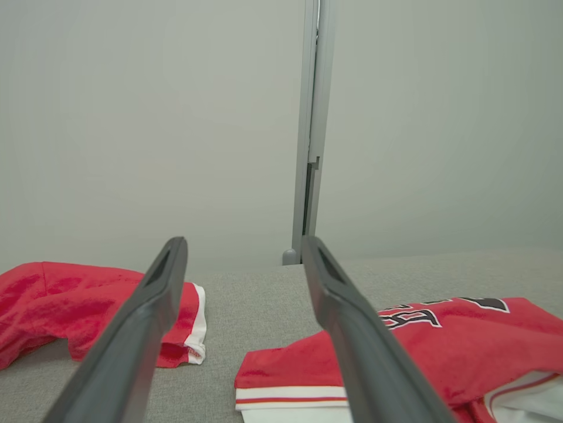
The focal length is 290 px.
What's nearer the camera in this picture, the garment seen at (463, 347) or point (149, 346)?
Point (149, 346)

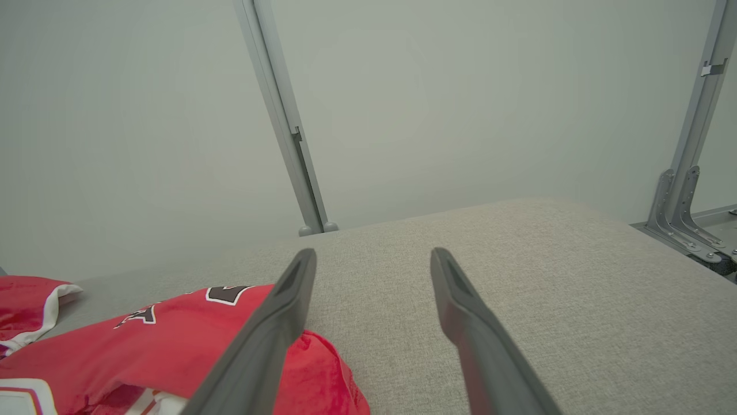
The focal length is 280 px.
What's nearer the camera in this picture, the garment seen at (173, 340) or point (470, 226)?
The garment seen at (173, 340)

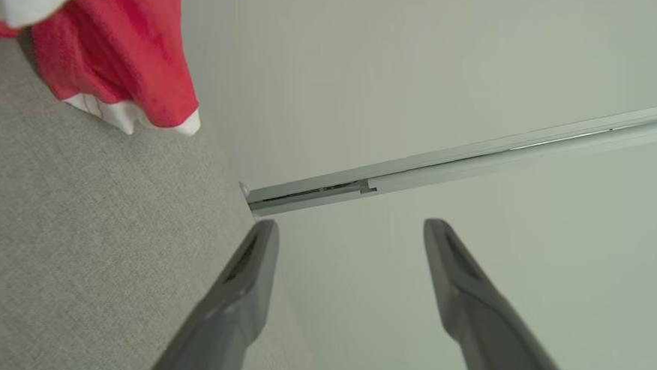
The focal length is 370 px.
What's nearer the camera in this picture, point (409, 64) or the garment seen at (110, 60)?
The garment seen at (110, 60)

